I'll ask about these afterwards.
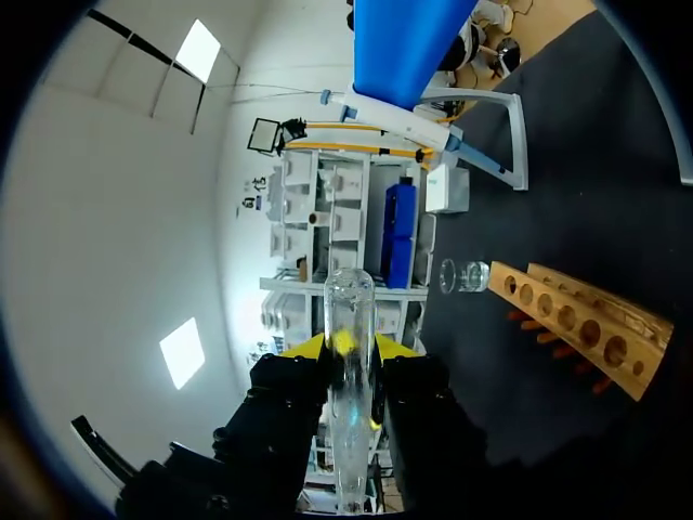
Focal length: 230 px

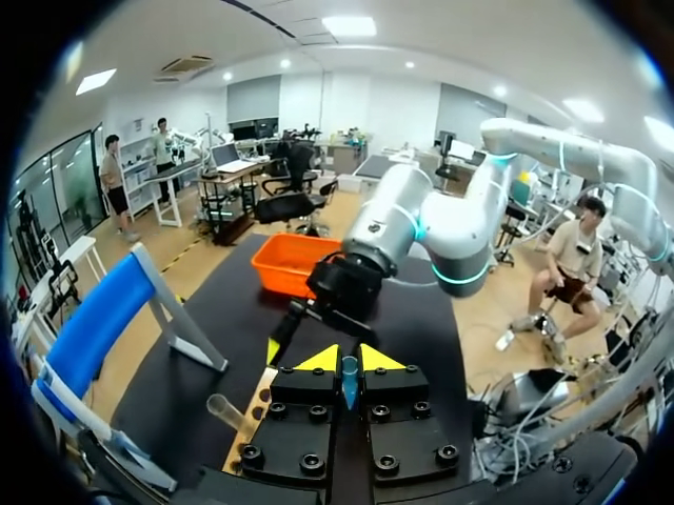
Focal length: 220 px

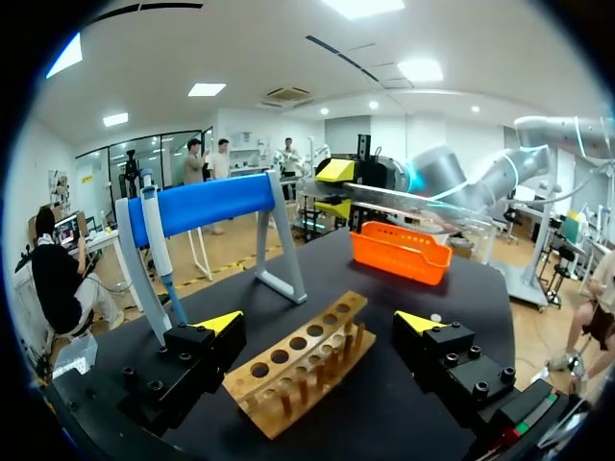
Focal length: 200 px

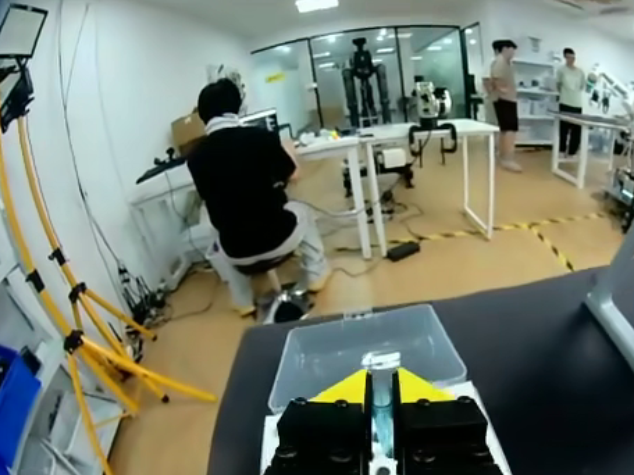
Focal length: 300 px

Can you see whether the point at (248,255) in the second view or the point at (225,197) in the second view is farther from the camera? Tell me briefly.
I think the point at (225,197) in the second view.
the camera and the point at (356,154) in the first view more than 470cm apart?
no
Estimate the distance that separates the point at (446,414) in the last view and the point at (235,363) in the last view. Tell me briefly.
Around 27cm, point to point.
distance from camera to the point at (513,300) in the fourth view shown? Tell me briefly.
Around 26cm.
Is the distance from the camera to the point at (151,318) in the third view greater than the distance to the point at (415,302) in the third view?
no
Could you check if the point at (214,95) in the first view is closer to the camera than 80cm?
no
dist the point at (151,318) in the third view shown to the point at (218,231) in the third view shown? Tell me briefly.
~319cm
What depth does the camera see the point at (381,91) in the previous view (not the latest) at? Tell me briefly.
I'd say 301cm.
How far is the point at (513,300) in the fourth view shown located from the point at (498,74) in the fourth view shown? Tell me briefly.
Close to 326cm.
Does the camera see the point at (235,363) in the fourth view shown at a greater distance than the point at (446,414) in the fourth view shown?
yes
